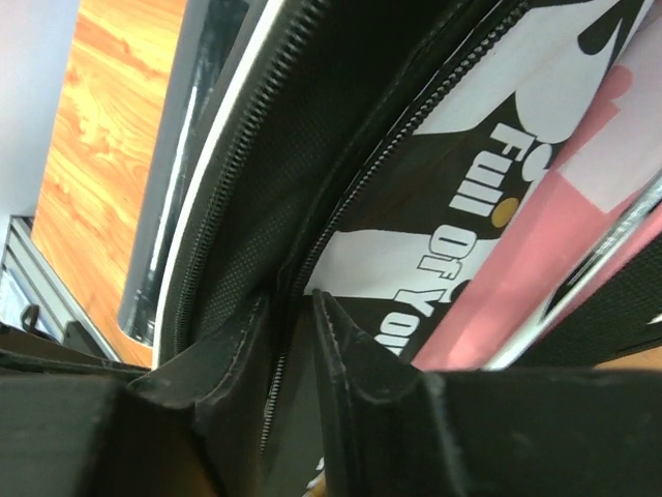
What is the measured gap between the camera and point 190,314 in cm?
12.2

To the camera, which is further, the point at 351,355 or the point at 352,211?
the point at 352,211

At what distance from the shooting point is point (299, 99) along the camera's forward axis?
0.10 meters

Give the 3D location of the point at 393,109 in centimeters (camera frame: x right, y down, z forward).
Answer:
(1.5, -3.4, 11.0)

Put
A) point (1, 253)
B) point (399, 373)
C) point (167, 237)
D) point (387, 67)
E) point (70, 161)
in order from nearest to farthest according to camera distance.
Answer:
point (399, 373), point (387, 67), point (167, 237), point (70, 161), point (1, 253)

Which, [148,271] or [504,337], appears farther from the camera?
[148,271]

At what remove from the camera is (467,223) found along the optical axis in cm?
15.0

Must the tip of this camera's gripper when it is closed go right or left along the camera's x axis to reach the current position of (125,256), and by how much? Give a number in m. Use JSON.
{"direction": "left", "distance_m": 0.169}

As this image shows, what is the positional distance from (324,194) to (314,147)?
0.01 meters

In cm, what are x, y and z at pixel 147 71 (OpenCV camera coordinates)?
(-15.9, -15.3, 36.9)

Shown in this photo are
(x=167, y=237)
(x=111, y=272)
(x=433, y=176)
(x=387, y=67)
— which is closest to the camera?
(x=387, y=67)

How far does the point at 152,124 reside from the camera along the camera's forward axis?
0.36 m

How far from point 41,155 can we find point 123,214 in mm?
239

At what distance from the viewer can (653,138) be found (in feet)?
0.50

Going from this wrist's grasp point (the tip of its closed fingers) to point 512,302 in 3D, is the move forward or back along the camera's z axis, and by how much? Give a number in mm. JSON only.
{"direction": "forward", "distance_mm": 26}

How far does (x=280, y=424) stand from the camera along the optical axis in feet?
0.49

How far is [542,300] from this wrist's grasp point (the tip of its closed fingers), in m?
0.10

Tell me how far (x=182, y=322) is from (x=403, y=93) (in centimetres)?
8.5

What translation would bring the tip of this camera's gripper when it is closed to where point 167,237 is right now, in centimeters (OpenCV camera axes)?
(-7.7, -2.3, 10.1)

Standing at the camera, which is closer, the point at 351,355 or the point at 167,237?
the point at 351,355

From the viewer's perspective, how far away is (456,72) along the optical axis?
0.11 metres

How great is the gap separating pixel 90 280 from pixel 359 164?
0.41m

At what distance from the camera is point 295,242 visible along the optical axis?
0.12 metres

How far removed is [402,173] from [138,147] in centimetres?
32.7

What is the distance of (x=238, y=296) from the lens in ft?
0.40

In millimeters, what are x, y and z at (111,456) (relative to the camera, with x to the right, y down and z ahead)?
(-22, 21, 43)

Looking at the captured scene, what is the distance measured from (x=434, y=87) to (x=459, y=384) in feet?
0.28
